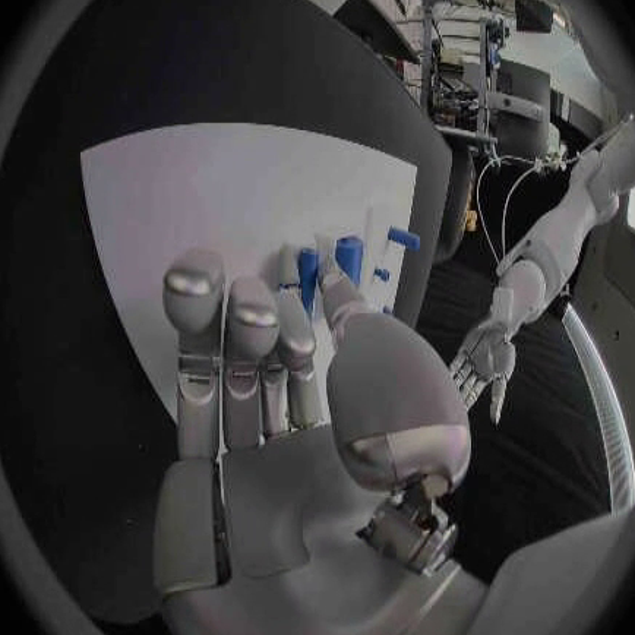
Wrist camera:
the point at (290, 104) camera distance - 10.7 cm
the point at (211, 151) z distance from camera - 8.6 cm
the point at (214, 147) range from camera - 8.6 cm
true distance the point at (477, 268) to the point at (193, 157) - 336.5 cm
